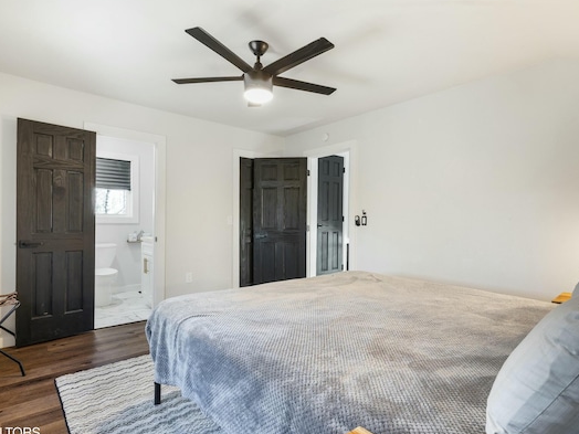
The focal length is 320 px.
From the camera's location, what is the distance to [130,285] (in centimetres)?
543

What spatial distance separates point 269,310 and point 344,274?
121 centimetres

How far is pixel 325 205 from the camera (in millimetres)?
5378

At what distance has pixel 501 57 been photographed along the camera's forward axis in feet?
8.20

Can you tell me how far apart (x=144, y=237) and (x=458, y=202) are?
13.3 ft

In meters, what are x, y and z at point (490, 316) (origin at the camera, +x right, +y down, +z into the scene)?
(1.06, 0.52, 1.68)

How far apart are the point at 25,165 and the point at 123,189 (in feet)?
7.75

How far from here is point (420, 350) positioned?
48.5 inches

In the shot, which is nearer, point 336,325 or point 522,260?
point 336,325

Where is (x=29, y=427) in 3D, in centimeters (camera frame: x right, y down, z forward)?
(-147, 119, 184)

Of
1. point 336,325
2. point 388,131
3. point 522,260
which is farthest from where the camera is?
point 388,131

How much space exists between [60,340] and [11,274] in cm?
77

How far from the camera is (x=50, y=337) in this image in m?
3.14

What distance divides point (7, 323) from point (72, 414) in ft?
5.69

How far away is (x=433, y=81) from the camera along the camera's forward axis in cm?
298

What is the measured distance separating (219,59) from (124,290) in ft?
14.0

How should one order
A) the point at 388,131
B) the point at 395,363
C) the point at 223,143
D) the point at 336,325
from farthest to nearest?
1. the point at 223,143
2. the point at 388,131
3. the point at 336,325
4. the point at 395,363

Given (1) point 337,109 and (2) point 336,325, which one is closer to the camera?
(2) point 336,325

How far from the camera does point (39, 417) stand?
1.93 metres

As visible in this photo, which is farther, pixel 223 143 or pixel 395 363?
pixel 223 143

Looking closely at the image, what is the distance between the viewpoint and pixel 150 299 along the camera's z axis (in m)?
4.25

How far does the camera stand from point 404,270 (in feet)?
11.5

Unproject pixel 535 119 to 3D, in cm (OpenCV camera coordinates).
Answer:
(199, -79, 258)
